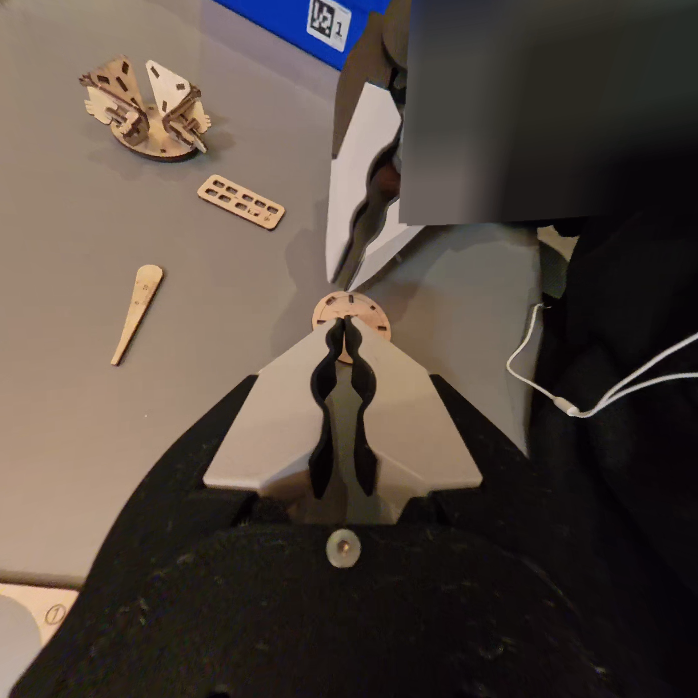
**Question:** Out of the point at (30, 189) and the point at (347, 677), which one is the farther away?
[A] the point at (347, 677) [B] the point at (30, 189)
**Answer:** B

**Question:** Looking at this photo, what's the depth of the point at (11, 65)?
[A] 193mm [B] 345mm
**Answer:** A

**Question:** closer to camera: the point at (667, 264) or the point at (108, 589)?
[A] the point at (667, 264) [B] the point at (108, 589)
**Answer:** B

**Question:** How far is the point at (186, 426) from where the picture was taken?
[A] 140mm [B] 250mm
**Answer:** A

